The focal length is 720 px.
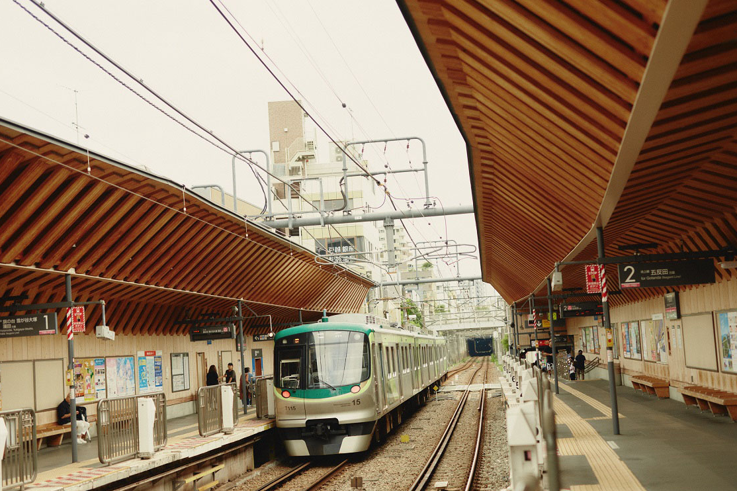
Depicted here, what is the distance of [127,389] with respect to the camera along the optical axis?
56.8 ft

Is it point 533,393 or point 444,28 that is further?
point 533,393

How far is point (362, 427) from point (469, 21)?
1056cm

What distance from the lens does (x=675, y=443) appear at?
10.6m

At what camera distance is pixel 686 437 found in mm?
11257

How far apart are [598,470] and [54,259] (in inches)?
361

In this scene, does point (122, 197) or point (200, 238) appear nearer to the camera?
point (122, 197)

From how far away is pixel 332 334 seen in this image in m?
15.3

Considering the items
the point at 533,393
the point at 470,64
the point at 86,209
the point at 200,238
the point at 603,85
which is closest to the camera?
the point at 603,85

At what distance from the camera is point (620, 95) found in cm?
544

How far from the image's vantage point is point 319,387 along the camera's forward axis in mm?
14884

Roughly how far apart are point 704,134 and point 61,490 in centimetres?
834

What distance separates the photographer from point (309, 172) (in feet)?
194

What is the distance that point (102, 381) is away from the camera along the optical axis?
16.3 m

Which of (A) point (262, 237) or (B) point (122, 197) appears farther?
(A) point (262, 237)

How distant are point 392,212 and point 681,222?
22.1 feet

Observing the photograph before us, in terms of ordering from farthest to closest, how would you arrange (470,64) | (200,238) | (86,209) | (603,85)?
1. (200,238)
2. (86,209)
3. (470,64)
4. (603,85)

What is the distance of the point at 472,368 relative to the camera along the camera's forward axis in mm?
63091

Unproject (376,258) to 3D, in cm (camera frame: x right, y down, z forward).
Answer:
(73, 113, 6359)

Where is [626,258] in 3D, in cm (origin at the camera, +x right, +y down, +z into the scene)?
(399, 20, 1115)

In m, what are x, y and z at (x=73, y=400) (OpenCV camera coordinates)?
(-4.74, 2.49, 11.73)

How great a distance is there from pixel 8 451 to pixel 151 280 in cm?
680

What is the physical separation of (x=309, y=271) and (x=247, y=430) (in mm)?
10496
